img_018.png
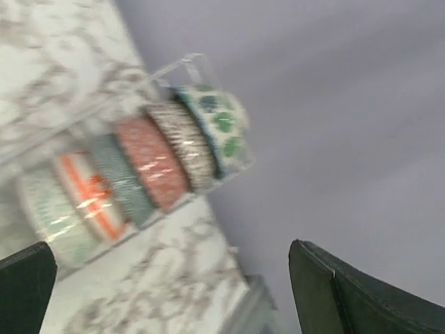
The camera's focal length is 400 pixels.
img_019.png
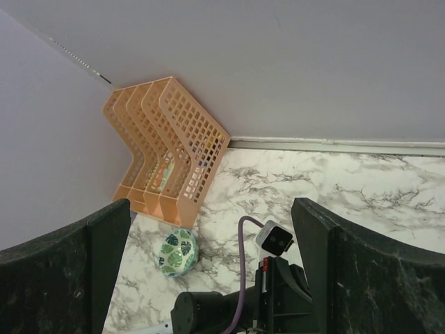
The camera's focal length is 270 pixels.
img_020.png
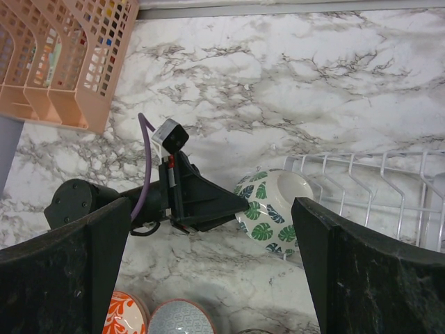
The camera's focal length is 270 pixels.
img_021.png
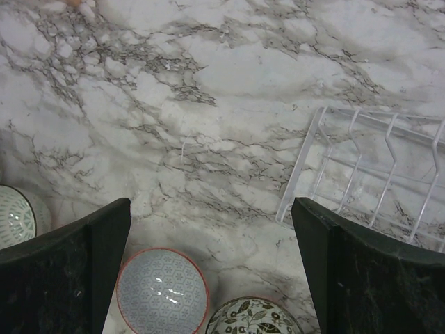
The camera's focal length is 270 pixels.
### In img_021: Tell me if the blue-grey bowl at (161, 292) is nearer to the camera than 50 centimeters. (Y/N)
Y

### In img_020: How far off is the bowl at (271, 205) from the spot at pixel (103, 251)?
Around 23.0 centimeters

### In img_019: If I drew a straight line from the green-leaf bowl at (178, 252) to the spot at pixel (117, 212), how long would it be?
Around 64.4 centimeters

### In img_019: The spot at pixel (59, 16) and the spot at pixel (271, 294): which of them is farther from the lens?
The spot at pixel (59, 16)

